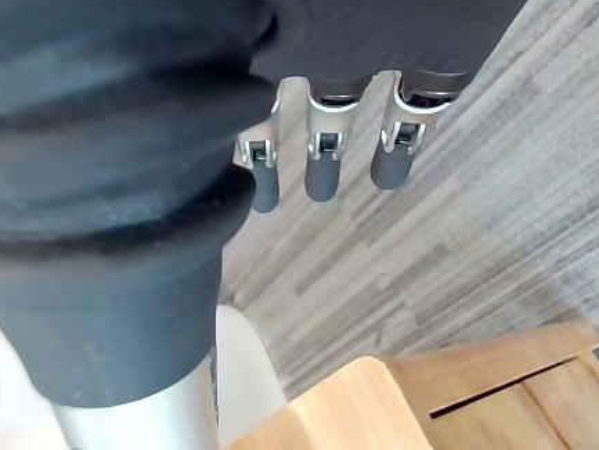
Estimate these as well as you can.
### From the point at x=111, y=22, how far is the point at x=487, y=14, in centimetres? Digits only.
6.2

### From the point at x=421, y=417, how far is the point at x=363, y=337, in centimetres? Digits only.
55.5

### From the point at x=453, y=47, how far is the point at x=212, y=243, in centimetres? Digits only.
5.7

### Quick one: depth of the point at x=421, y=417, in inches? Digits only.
9.5

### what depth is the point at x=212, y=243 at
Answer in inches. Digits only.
2.4

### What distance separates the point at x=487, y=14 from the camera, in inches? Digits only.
2.9

